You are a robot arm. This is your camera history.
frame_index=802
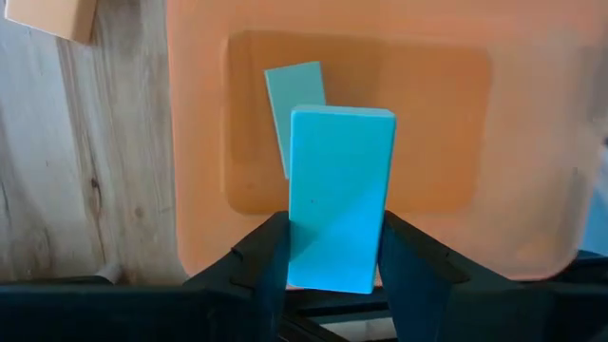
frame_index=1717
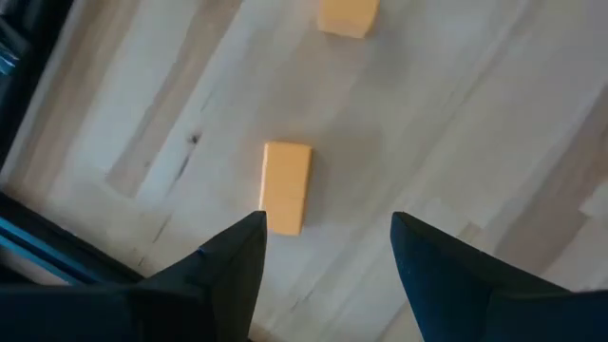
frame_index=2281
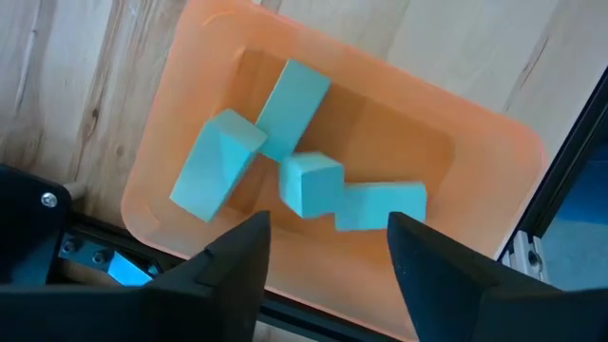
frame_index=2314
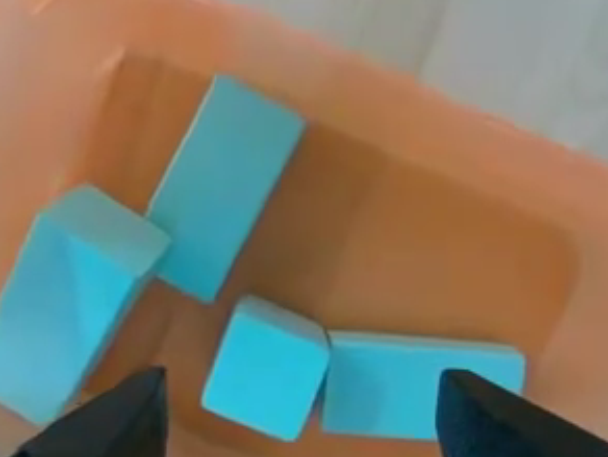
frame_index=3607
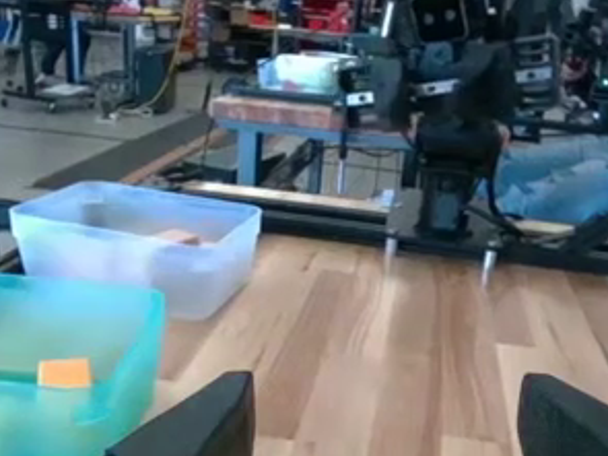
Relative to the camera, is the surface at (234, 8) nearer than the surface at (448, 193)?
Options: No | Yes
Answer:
No
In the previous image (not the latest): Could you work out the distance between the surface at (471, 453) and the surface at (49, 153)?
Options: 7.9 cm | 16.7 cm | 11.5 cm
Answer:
16.7 cm
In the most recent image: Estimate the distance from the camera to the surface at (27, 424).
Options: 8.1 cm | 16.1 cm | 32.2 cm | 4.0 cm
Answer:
32.2 cm
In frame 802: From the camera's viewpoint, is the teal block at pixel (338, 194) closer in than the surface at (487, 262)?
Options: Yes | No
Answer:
Yes
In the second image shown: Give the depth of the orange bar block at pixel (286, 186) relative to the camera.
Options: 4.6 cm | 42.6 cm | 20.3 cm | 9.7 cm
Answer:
20.3 cm
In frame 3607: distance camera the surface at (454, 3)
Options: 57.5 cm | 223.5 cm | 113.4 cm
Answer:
57.5 cm
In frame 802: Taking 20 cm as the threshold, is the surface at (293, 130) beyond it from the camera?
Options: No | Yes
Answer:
No
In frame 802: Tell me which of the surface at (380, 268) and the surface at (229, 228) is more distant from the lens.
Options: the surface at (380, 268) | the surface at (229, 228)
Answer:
the surface at (229, 228)
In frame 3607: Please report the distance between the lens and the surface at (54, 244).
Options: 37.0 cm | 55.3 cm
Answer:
55.3 cm
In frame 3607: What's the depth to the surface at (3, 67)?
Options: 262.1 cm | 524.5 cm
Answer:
524.5 cm
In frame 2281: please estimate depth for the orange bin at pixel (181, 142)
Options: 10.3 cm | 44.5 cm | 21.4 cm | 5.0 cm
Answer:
21.4 cm
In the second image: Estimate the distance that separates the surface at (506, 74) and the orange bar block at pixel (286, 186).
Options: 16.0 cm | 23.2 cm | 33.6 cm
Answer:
16.0 cm
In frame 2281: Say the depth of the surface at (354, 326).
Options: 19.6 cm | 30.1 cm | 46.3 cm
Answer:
19.6 cm
